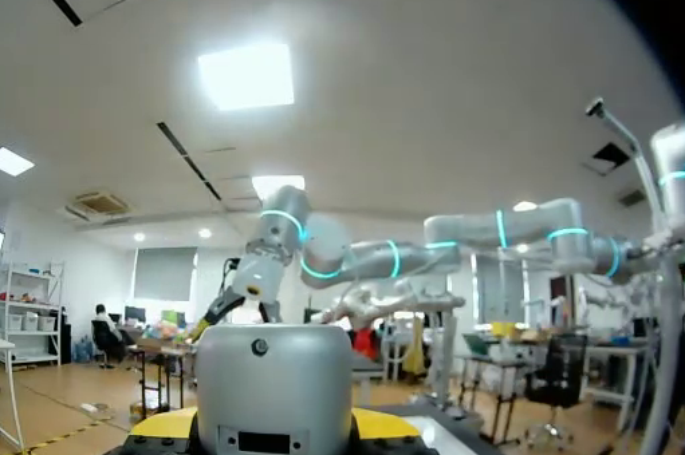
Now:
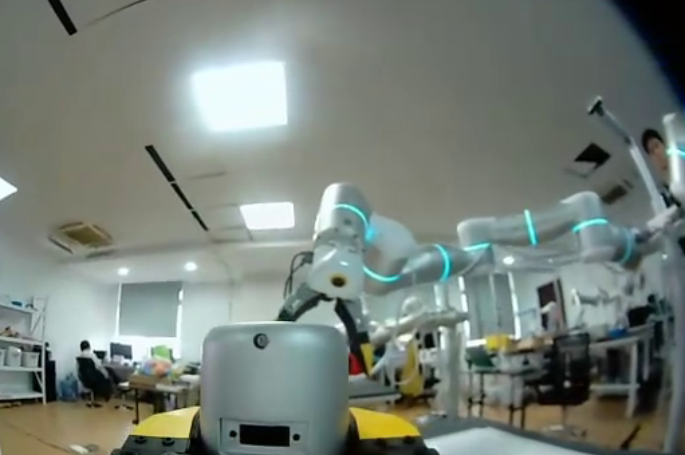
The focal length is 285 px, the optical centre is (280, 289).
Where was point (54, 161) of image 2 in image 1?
[69, 138]
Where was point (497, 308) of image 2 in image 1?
[506, 296]
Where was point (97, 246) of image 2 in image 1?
[113, 214]
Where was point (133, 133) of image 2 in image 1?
[144, 111]
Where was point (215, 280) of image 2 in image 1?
[228, 246]
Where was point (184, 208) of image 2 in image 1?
[197, 179]
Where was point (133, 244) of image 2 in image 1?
[148, 212]
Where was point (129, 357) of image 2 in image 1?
[143, 321]
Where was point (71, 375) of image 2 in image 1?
[86, 337]
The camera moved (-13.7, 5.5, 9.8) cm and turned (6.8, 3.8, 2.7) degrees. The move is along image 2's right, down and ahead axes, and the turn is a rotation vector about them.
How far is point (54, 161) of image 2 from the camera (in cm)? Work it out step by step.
Match in image 1: (69, 138)
Lens distortion: too large to triangulate
Depth by eye ≈ 182.9 cm
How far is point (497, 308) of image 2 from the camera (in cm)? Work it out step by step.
Match in image 1: (506, 296)
Lens distortion: too large to triangulate
Depth by eye ≈ 379.9 cm
